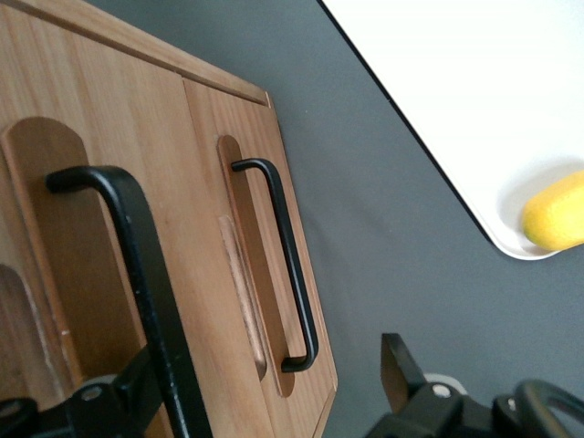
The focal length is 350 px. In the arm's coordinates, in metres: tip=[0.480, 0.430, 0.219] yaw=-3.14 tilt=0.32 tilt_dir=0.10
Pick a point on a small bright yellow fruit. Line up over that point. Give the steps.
Small bright yellow fruit: pixel (552, 221)
Going straight down, the gripper lands at: (357, 234)
Offset right in the picture ≈ 0.163 m
Offset up in the picture ≈ 0.028 m
Picture right, in the arm's axes = (cos(yaw), sin(yaw)) = (cos(-3.14), sin(-3.14)) = (-1.000, -0.002)
Picture up, in the arm's axes = (-sin(yaw), cos(yaw)) = (0.002, -1.000)
Move = offset right × picture right + offset up × picture up = 0.163 × (-1.000, -0.002) + 0.028 × (0.002, -1.000) = (-0.163, -0.028) m
New position = tip + move = (0.480, 0.430) + (-0.163, -0.028) = (0.317, 0.402) m
Length of the move = √((-0.163)² + (-0.028)²) = 0.165 m
Lined up before the move (within 0.02 m)? 0.165 ≥ 0.02, so no
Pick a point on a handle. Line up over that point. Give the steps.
Handle: pixel (290, 364)
Going straight down, the gripper lands at: (357, 234)
Offset right in the picture ≈ -0.031 m
Offset up in the picture ≈ -0.080 m
Picture right, in the arm's axes = (cos(yaw), sin(yaw)) = (cos(-3.14), sin(-3.14)) = (-1.000, -0.002)
Picture up, in the arm's axes = (-sin(yaw), cos(yaw)) = (0.002, -1.000)
Move = offset right × picture right + offset up × picture up = -0.031 × (-1.000, -0.002) + (-0.080) × (0.002, -1.000) = (0.031, 0.080) m
New position = tip + move = (0.480, 0.430) + (0.031, 0.080) = (0.511, 0.510) m
Length of the move = √(0.031² + 0.080²) = 0.086 m
Lined up before the move (within 0.02 m)? 0.086 ≥ 0.02, so no
